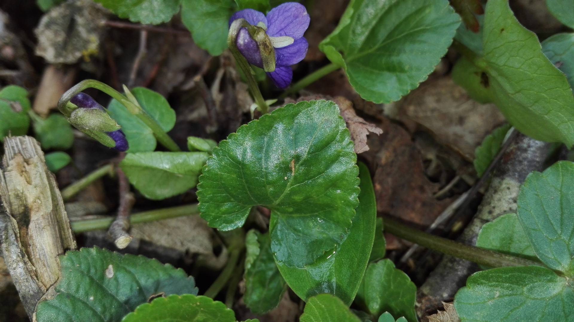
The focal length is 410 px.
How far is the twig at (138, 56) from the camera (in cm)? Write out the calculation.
Opposite edges: (146, 30), (131, 87)
Physical span ≈ 3.0 cm
Apparent span = √((146 - 131)² + (87 - 30)²) = 59 px
Distance from the camera = focal length × physical span / apparent span = 410 × 3.0 / 59 = 20.8 cm
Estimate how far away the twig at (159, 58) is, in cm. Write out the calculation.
Opposite edges: (171, 36), (146, 86)
Physical span ≈ 2.8 cm
Apparent span = √((171 - 146)² + (86 - 36)²) = 56 px
Distance from the camera = focal length × physical span / apparent span = 410 × 2.8 / 56 = 20.5 cm
